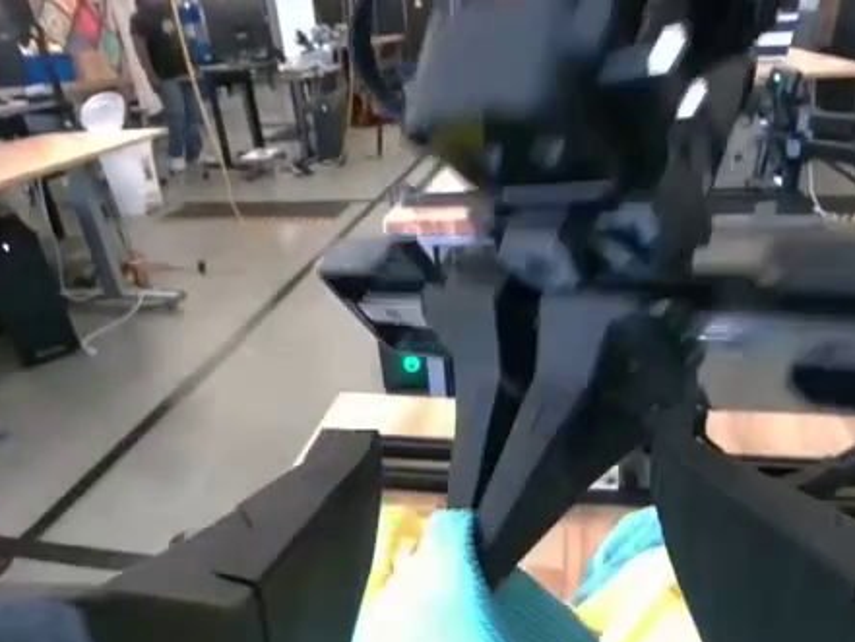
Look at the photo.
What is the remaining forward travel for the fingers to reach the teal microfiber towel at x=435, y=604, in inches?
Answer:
0.6 inches
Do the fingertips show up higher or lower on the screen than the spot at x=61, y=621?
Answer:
higher
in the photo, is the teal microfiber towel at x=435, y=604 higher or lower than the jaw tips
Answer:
lower
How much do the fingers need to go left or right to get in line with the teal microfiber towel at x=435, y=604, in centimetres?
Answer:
1.7 centimetres to the left
